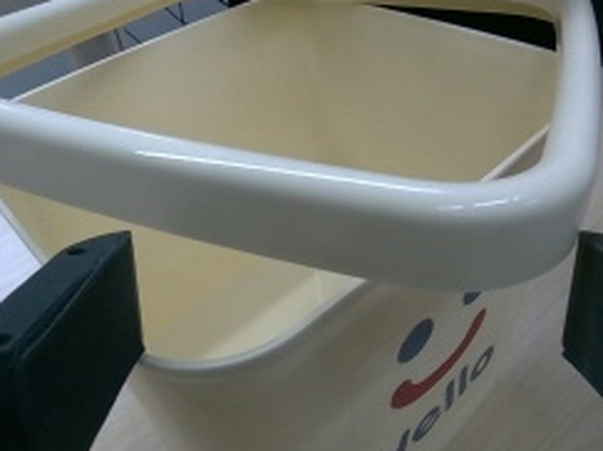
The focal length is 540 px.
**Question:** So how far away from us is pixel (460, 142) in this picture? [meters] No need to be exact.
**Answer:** Pixel (460, 142) sits about 0.22 m away.

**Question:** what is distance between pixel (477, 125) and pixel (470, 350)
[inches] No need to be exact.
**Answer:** Approximately 3 in.

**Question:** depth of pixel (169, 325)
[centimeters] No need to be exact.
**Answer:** 28 cm, roughly.

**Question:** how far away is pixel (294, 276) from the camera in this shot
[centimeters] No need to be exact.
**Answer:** Its depth is about 30 cm.

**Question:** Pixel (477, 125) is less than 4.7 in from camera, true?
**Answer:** No

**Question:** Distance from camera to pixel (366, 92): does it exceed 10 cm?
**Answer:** Yes

